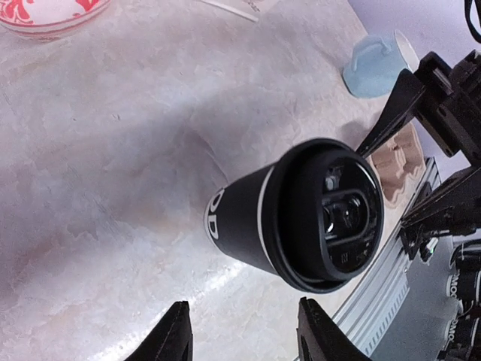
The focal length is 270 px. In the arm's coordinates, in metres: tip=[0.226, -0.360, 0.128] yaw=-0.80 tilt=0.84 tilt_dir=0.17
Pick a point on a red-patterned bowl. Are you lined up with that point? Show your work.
Red-patterned bowl: pixel (39, 18)
Where the gripper would land if lowered vertically: (162, 273)
Error right in the picture ≈ -0.135 m
Error up in the picture ≈ 0.201 m
Picture right, in the arm's axes = (cos(yaw), sin(yaw)) = (cos(-0.80), sin(-0.80)) = (0.697, -0.717)
Picture up, in the arm's axes = (-sin(yaw), cos(yaw)) = (0.717, 0.697)
Move = error right · picture right + error up · picture up = -0.135 · (0.697, -0.717) + 0.201 · (0.717, 0.697) = (0.050, 0.237) m
Target = tip + move = (0.226, -0.360) + (0.050, 0.237) = (0.276, -0.123) m
Length of the move = √(0.050² + 0.237²) = 0.242 m
Lined up (within 0.02 m)? 0.242 ≥ 0.02, so no
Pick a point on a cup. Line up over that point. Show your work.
Cup: pixel (374, 67)
Where the gripper would land if lowered vertically: (162, 273)
Error right in the picture ≈ 0.252 m
Error up in the picture ≈ 0.242 m
Picture right, in the arm's axes = (cos(yaw), sin(yaw)) = (cos(-0.80), sin(-0.80)) = (0.697, -0.717)
Picture up, in the arm's axes = (-sin(yaw), cos(yaw)) = (0.717, 0.697)
Move = error right · picture right + error up · picture up = 0.252 · (0.697, -0.717) + 0.242 · (0.717, 0.697) = (0.349, -0.012) m
Target = tip + move = (0.226, -0.360) + (0.349, -0.012) = (0.575, -0.372) m
Length of the move = √(0.349² + (-0.012)²) = 0.349 m
Lined up already (within 0.02 m)? 0.349 ≥ 0.02, so no
